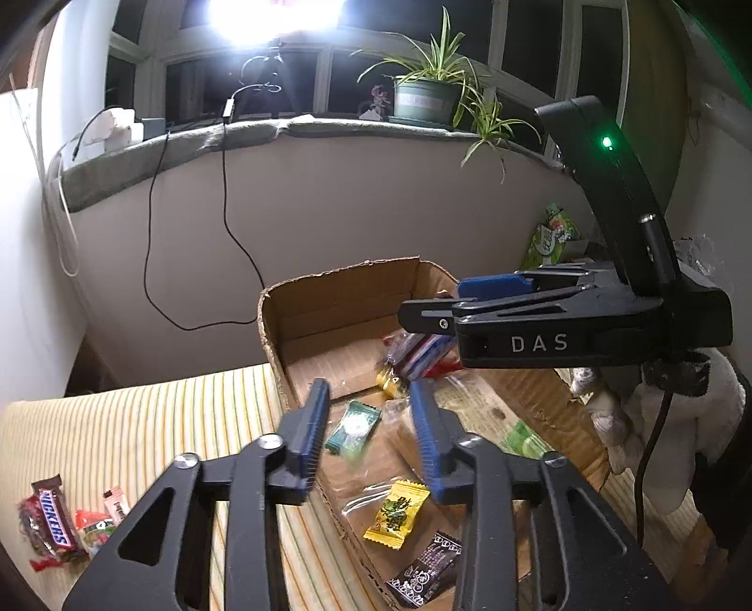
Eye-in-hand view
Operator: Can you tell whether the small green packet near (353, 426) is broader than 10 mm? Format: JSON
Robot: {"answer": true}
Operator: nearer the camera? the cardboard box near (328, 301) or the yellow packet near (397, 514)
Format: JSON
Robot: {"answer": "yellow packet"}
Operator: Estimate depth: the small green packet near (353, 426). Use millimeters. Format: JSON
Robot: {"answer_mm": 204}
